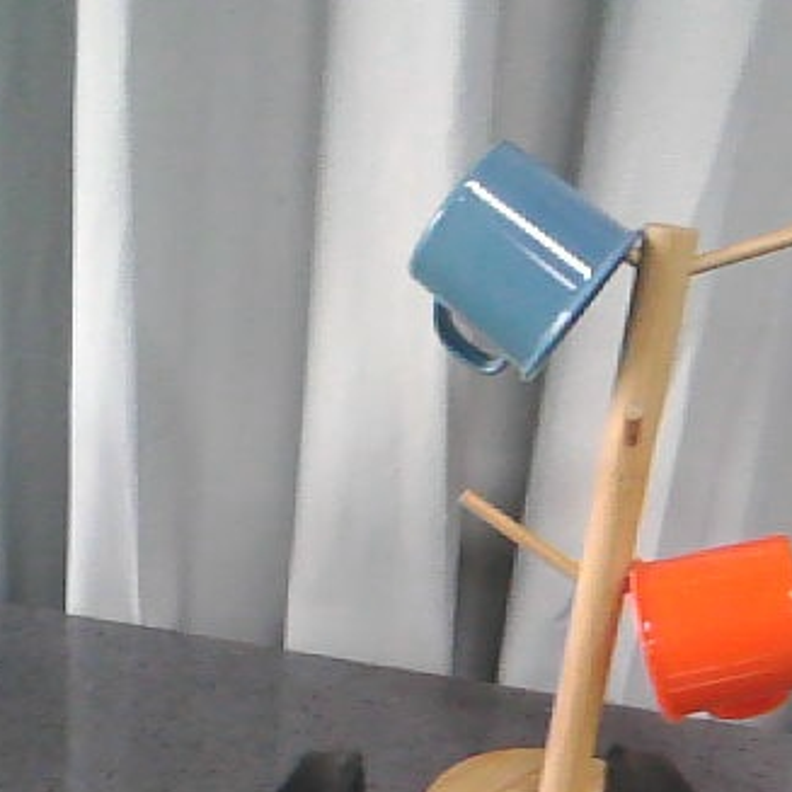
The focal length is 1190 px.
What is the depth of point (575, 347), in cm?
64.2
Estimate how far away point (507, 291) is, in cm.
45.8
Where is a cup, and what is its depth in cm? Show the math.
Location: (517, 253)
Endpoints: (437, 211), (578, 317)
Span in the image = sqrt((578 - 437)^2 + (317 - 211)^2) = 176 px
True span ≈ 6.9 cm
Depth = focal length * true span / span in the image = 1190 * 6.9 / 176 = 46.7 cm
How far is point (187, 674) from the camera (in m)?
0.674
